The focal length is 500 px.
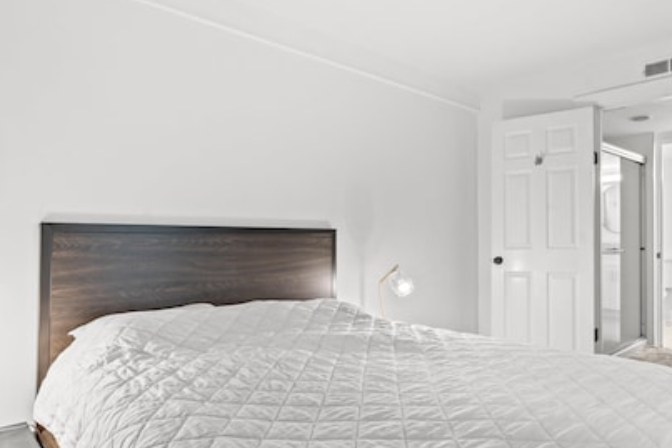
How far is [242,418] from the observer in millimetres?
1248

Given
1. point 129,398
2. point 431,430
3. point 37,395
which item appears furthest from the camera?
point 37,395

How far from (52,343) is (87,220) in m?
0.53

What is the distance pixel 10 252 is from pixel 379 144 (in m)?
2.25

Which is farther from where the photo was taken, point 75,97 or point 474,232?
point 474,232

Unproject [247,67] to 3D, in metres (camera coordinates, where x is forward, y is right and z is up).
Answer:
(2.86, -0.48, 0.86)

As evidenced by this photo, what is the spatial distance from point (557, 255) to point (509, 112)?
4.20 ft

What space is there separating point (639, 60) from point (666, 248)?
13.6 feet

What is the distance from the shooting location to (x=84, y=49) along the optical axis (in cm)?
231

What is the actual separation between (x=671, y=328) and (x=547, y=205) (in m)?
3.73

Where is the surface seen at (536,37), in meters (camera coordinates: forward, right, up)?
(3.24, 1.31, 1.22)

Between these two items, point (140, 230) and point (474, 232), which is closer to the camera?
point (140, 230)

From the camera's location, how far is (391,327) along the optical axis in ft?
7.76

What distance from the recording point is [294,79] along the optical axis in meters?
3.06

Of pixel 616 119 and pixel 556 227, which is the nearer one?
pixel 556 227

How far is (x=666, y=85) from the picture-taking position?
3276 millimetres

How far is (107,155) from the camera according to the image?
92.3 inches

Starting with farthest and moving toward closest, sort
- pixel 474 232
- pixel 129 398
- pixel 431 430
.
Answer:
pixel 474 232
pixel 129 398
pixel 431 430

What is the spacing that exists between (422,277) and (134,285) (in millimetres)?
2138

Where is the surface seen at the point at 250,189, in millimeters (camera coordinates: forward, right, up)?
(2830, -460, 190)

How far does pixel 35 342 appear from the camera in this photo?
2.13 meters

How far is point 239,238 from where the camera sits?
2699 millimetres

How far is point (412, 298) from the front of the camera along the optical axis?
146 inches
